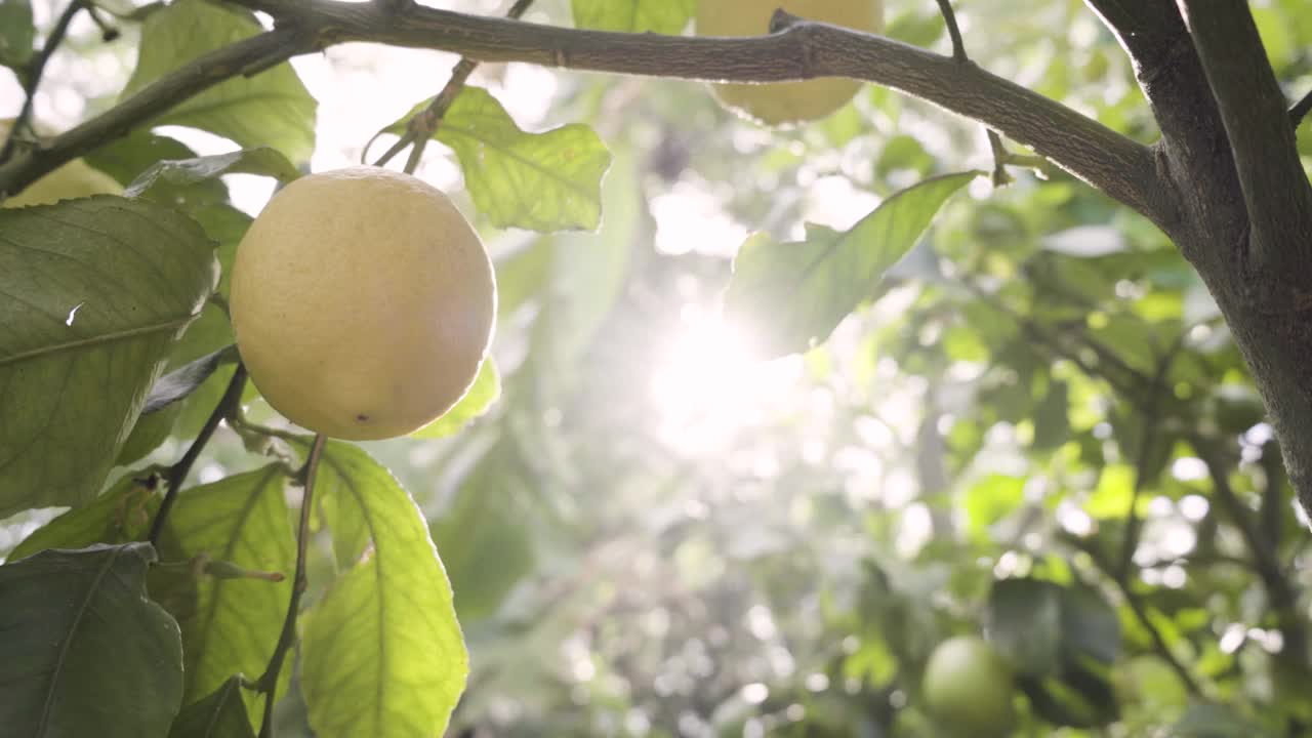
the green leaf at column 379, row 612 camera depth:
16.5 inches.
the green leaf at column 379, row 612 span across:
1.7 inches.
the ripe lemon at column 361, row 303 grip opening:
2.7 inches.
